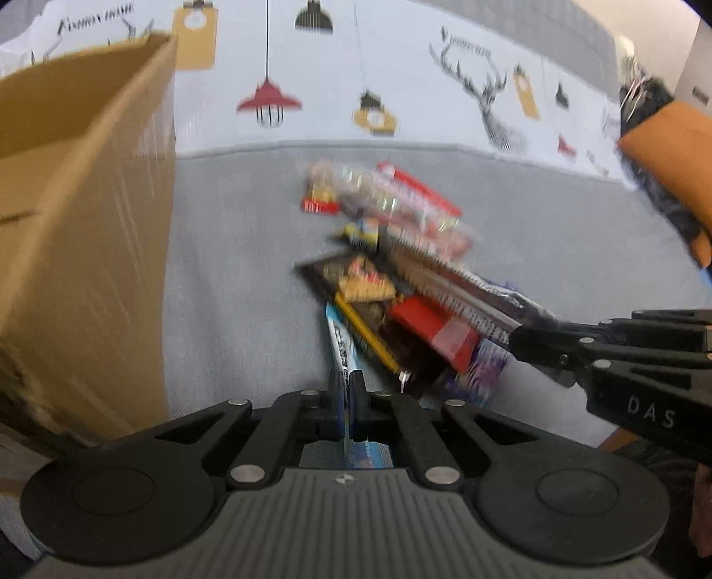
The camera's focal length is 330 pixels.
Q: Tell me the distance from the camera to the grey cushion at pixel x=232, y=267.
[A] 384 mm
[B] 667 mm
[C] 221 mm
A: C
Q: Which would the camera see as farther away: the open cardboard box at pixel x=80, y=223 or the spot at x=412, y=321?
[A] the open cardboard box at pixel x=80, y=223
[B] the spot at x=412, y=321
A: B
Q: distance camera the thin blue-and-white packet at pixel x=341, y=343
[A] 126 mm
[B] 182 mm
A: B
